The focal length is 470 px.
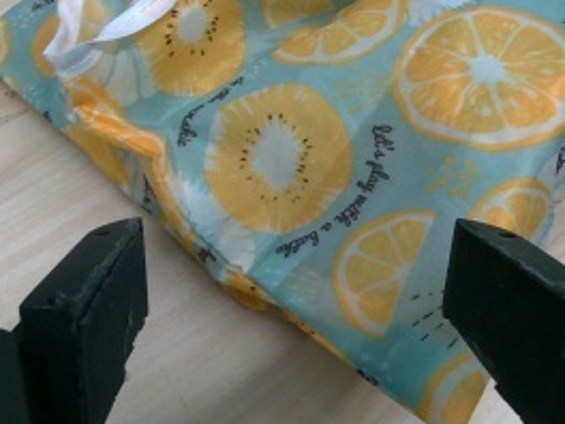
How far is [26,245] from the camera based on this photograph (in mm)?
160

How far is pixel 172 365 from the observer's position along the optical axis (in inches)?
5.79

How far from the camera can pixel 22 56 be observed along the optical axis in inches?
7.09

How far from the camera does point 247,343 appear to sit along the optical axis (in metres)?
0.15

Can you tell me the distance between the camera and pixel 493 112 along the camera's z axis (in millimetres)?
137

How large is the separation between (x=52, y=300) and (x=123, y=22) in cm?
13.5

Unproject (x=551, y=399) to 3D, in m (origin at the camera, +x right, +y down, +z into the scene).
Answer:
(0.041, 0.029, 0.072)

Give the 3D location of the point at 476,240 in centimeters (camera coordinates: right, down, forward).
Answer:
(3.7, 0.6, 9.0)

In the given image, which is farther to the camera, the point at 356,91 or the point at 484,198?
the point at 356,91

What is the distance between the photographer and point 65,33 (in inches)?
6.69

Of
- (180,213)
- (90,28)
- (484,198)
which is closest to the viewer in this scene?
(484,198)

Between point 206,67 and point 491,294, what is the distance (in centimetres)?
12.8

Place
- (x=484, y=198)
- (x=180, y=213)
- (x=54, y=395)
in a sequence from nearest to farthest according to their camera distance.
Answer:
(x=54, y=395), (x=484, y=198), (x=180, y=213)

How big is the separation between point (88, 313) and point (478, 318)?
0.228 ft

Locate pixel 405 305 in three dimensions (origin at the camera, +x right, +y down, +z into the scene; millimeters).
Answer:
(32, 24, 122)

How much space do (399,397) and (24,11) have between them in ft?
0.67

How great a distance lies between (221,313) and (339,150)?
67mm

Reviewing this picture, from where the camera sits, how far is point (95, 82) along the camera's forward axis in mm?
167

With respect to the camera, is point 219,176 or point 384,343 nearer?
point 384,343

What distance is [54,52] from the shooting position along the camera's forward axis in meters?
0.17

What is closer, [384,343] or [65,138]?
[384,343]

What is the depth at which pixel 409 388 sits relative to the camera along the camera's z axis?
4.72 inches

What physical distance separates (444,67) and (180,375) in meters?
0.13
